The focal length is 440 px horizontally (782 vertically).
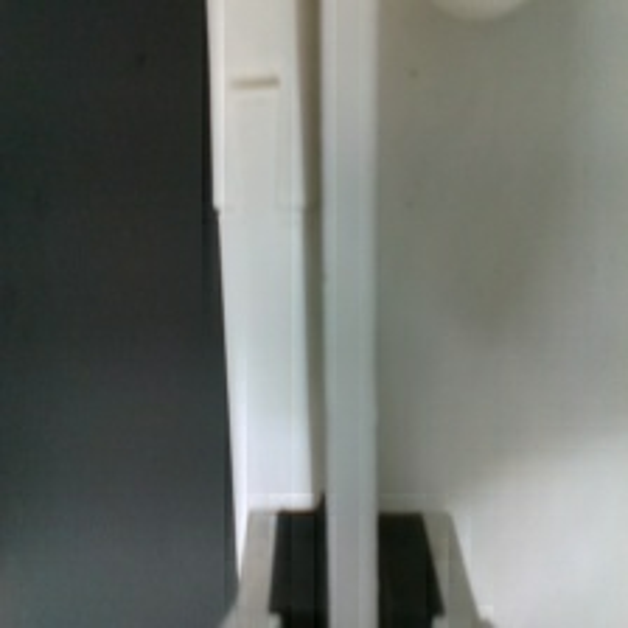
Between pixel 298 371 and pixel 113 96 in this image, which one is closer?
pixel 298 371

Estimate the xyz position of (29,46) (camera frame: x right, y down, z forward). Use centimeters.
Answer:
(-9.7, -5.0, 14.8)

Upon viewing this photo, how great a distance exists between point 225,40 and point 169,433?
0.277ft

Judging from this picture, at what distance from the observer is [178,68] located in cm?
13.3

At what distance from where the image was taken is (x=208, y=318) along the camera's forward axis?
0.464ft

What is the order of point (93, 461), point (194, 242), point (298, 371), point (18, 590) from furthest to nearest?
1. point (18, 590)
2. point (93, 461)
3. point (194, 242)
4. point (298, 371)

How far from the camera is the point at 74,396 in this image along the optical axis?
162 mm

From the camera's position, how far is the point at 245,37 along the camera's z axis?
97mm

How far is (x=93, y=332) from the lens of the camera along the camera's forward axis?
0.510 feet

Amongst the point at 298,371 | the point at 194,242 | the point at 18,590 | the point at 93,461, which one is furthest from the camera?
the point at 18,590

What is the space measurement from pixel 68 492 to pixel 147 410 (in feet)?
0.143

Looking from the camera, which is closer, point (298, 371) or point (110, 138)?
point (298, 371)

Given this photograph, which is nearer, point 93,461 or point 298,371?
point 298,371

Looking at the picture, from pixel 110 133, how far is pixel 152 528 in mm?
78

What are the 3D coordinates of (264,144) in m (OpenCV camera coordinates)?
(-0.012, -0.021, 0.099)

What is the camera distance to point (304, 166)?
0.099 meters

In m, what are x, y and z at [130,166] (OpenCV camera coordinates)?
(-0.060, -0.026, 0.143)

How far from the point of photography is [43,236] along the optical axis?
0.157 meters

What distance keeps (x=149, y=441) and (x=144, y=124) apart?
61 millimetres

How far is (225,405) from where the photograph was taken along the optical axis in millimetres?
144

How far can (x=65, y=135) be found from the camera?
5.84 inches

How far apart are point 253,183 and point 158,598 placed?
0.107 metres
